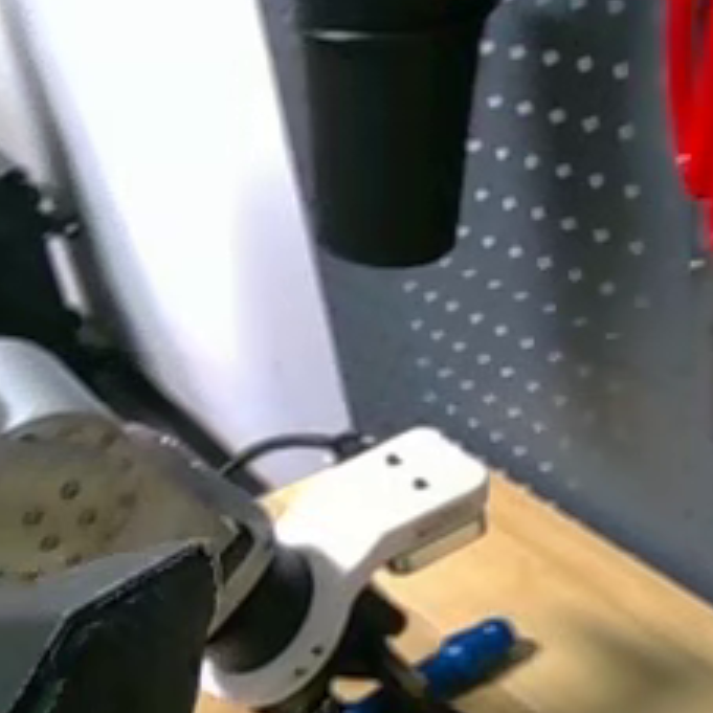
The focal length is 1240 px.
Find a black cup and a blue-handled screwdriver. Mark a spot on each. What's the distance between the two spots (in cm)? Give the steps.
Black cup: pixel (356, 61), depth ≈ 45.1 cm
Blue-handled screwdriver: pixel (466, 658), depth ≈ 54.2 cm
Gap in the image plane ≈ 23.2 cm
Depth gap = 54.2 - 45.1 = 9.1 cm
Straight-line distance = √(gap in the image plane² + depth gap²) = √(23.2² + 9.1²) = 24.9 cm
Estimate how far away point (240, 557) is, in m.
0.391
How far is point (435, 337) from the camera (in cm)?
72.0
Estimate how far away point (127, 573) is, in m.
0.087
